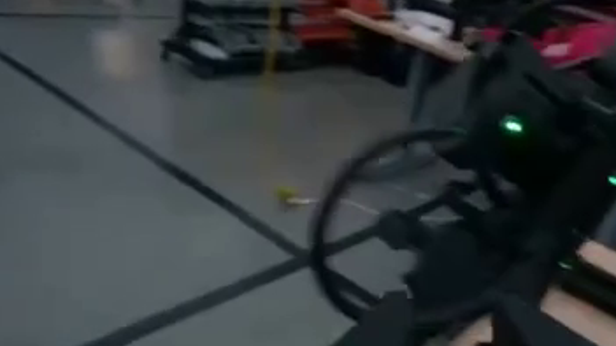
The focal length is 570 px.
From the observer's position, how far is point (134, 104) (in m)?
3.540

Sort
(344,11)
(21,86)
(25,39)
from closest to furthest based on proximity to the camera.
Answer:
(344,11) < (21,86) < (25,39)

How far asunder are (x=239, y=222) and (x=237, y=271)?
1.180 feet

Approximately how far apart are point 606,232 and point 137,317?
1960 millimetres

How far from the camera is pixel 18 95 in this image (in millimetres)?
3388

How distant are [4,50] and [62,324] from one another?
9.202 ft

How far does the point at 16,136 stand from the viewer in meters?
2.939

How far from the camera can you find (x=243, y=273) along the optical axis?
2142 millimetres

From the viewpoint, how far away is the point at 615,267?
76.3 centimetres

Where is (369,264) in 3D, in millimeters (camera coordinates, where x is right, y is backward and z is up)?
(253, -2296, -373)

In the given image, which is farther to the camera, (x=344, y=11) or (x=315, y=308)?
(x=344, y=11)

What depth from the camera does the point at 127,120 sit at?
130.33 inches

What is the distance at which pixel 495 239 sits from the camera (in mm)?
299

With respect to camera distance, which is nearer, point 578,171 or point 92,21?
point 578,171

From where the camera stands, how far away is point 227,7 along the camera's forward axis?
4362mm

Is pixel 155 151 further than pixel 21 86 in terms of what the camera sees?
No

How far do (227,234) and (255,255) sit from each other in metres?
0.188

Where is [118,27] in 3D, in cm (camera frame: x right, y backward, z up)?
(-147.1, -498.8, 114.3)

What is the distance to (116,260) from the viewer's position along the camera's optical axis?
2.130 meters

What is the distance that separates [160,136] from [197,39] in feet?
4.607

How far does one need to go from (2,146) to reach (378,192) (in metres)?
1.717

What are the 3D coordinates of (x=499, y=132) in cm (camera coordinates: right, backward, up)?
(9.8, -28.3, 2.1)

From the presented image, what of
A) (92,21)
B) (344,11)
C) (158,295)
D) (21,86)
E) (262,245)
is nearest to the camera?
(158,295)
